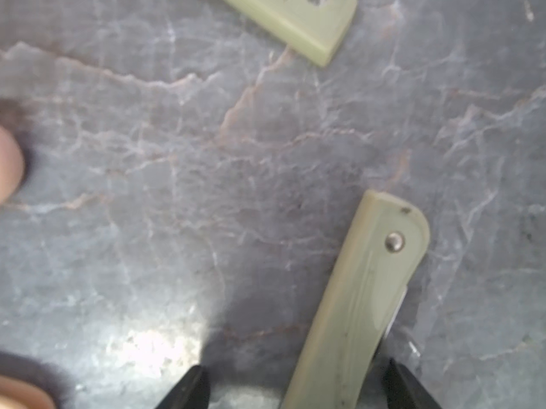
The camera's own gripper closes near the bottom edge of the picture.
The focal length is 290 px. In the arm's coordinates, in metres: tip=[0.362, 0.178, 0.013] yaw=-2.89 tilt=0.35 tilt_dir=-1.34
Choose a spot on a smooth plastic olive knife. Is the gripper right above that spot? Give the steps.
Smooth plastic olive knife: at (388, 236)
Going straight down, the gripper lands at: (294, 385)
Offset right in the picture ≈ 0.026 m
Offset up in the picture ≈ 0.048 m
Picture right, in the arm's axes = (cos(yaw), sin(yaw)) = (cos(-2.89), sin(-2.89)) = (-0.969, -0.249)
Picture up, in the arm's axes = (-sin(yaw), cos(yaw)) = (0.249, -0.969)
Move = offset right · picture right + offset up · picture up = 0.026 · (-0.969, -0.249) + 0.048 · (0.249, -0.969) = (-0.013, -0.053) m
Goal = tip + move = (0.362, 0.178) + (-0.013, -0.053) = (0.349, 0.125) m
Length of the move = √((-0.013)² + (-0.053)²) = 0.055 m
Lined up (within 0.02 m)? 0.055 ≥ 0.02, so no
